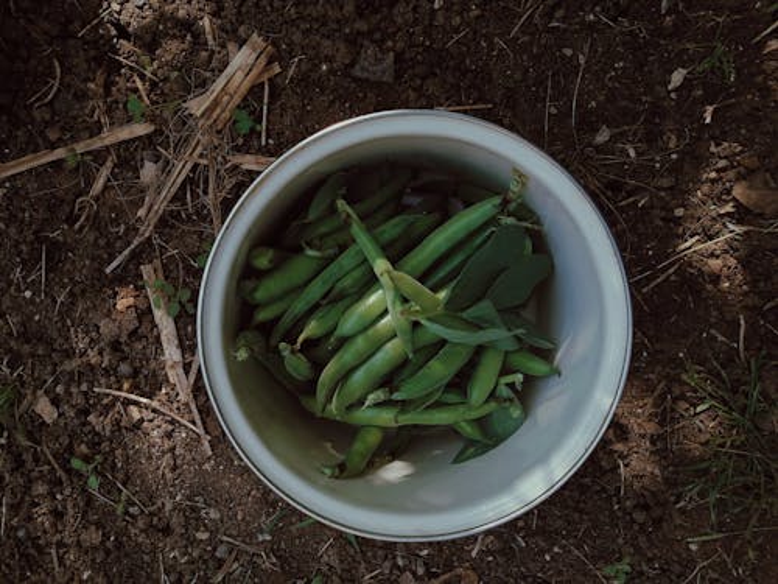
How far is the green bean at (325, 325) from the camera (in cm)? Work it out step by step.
Opposite edges: (296, 349), (351, 295)
Physical size ≈ 3.9 cm
Apparent size = √((351 - 296)² + (349 - 295)²) = 77 px
Focal length ≈ 810 px
Depth = focal length · physical size / apparent size = 810 · 3.9 / 77 = 41.0 cm
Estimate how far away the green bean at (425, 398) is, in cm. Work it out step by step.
Opposite edges: (407, 406), (445, 388)
Physical size ≈ 2.2 cm
Apparent size = √((445 - 407)² + (406 - 388)²) = 42 px
Depth = focal length · physical size / apparent size = 810 · 2.2 / 42 = 42.4 cm
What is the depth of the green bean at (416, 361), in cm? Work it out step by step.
Opposite edges: (435, 342), (393, 383)
Physical size ≈ 3.0 cm
Apparent size = √((435 - 393)² + (383 - 342)²) = 59 px
Depth = focal length · physical size / apparent size = 810 · 3.0 / 59 = 41.2 cm
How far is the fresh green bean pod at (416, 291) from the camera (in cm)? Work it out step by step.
Opposite edges: (389, 272), (442, 307)
Physical size ≈ 3.0 cm
Apparent size = √((442 - 389)² + (307 - 272)²) = 64 px
Depth = focal length · physical size / apparent size = 810 · 3.0 / 64 = 38.0 cm
